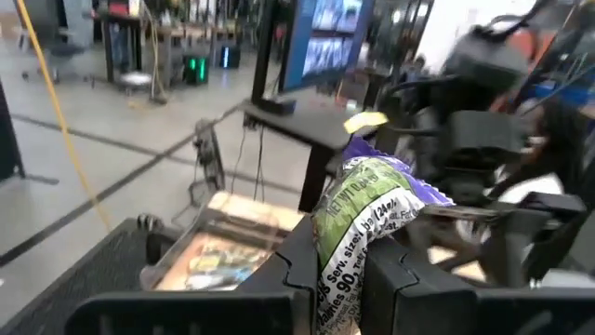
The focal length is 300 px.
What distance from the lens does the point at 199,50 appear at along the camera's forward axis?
195.04 inches

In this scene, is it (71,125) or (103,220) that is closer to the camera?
(103,220)

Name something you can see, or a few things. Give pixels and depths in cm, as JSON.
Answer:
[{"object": "granola bar", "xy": [362, 219], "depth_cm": 7.9}]

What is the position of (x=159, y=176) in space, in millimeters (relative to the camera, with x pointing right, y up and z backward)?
(-1124, -47, -2401)

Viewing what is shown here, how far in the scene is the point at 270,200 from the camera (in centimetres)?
236.8

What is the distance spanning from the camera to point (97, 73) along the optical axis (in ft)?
13.407

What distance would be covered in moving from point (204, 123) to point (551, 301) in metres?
2.191

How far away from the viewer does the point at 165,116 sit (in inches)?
136.84

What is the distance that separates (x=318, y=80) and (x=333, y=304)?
121.7 cm

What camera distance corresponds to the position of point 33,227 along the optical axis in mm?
1702

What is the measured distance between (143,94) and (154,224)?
354.8 centimetres

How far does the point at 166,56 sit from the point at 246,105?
3701mm

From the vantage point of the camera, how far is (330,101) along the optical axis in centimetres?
147.9

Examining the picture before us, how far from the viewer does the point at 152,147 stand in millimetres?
2791

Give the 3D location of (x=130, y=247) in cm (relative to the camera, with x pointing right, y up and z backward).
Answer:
(-55.3, -25.0, -97.6)

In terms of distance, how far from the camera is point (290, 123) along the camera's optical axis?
3.623 ft

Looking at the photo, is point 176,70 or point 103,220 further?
point 176,70

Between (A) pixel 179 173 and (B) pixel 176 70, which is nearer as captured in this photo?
(A) pixel 179 173
